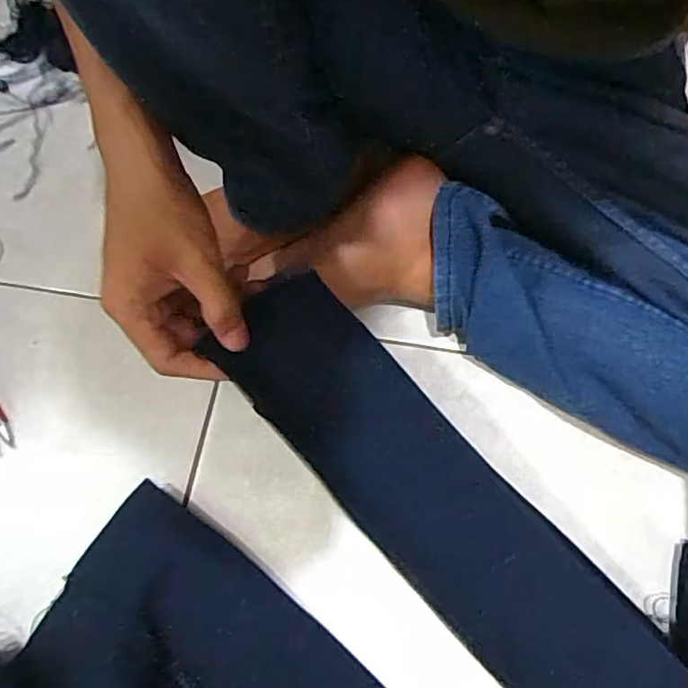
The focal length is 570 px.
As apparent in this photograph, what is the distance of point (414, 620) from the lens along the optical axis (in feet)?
1.280

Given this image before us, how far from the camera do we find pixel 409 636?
38.5 cm

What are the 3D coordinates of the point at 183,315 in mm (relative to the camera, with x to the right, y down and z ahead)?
(-91, -15, 337)

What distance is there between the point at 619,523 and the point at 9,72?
0.665 meters

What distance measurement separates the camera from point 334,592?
39.7 cm

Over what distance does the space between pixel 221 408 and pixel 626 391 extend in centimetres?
29.9

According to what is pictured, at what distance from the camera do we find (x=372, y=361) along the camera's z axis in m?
0.361

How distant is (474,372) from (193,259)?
23.7 centimetres

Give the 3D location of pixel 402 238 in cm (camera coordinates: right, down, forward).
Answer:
(4.6, -7.9, 43.2)

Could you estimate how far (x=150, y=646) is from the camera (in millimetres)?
391

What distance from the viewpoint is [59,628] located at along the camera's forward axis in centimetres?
39.5

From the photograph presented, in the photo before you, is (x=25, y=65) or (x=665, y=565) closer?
(x=665, y=565)

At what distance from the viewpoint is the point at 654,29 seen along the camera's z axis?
1.055 ft

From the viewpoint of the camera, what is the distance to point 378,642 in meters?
0.383

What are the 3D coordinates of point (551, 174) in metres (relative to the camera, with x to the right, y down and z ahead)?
(0.140, -0.114, 0.376)

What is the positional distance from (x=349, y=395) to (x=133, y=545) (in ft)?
0.645

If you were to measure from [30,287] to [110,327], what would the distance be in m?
0.082

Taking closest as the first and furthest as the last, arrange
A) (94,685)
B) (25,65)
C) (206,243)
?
1. (206,243)
2. (94,685)
3. (25,65)

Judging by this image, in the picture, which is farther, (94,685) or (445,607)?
(94,685)

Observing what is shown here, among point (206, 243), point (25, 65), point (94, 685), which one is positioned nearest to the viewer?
point (206, 243)

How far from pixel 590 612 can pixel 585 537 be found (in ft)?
0.264

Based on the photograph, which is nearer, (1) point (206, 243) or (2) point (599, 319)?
(1) point (206, 243)

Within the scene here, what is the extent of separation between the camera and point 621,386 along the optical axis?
0.376 m
